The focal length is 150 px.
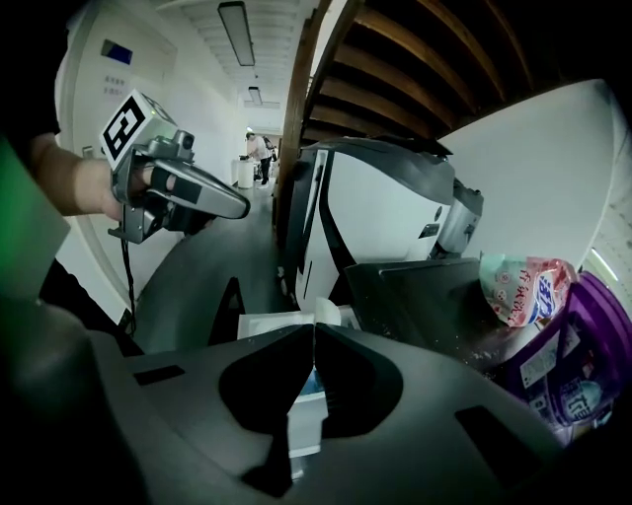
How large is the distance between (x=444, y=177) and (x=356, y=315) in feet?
1.619

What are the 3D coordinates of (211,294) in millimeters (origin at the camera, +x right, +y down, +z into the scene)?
(-806, 337, 1019)

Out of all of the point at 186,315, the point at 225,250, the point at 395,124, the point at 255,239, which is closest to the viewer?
the point at 186,315

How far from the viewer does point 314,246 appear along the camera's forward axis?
605 mm

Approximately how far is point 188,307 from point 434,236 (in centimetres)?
152.7

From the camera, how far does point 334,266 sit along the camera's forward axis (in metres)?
0.525

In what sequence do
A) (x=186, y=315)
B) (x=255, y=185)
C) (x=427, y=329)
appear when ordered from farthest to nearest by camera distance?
(x=255, y=185) > (x=186, y=315) > (x=427, y=329)

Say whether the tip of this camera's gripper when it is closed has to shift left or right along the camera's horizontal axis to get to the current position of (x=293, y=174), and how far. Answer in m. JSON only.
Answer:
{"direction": "left", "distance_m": 0.093}

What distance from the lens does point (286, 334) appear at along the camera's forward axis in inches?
3.39

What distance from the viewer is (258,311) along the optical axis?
980mm

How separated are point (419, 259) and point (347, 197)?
1.242ft

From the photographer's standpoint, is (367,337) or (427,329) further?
(427,329)

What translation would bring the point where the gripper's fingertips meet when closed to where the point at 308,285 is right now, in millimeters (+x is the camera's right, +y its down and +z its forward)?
(-19, 106, 584)

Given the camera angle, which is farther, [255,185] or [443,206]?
[255,185]

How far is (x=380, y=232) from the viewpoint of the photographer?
1.319 ft

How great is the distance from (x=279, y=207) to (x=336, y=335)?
4.765 ft

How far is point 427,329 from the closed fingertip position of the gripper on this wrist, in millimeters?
155

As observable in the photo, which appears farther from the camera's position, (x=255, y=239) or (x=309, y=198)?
(x=255, y=239)

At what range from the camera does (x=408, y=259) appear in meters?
0.460

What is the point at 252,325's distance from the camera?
172mm

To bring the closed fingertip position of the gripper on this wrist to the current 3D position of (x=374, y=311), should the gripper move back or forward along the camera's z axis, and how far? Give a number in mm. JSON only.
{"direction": "forward", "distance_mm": 53}

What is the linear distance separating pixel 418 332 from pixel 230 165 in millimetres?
4315

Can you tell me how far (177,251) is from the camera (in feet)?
4.402

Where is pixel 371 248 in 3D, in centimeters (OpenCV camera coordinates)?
(17.3, -1.1, 42.9)

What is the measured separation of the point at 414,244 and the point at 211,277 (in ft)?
4.746

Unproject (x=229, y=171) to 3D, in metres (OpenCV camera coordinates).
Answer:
(-2.103, -2.014, 3.160)

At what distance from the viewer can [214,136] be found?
202.9cm
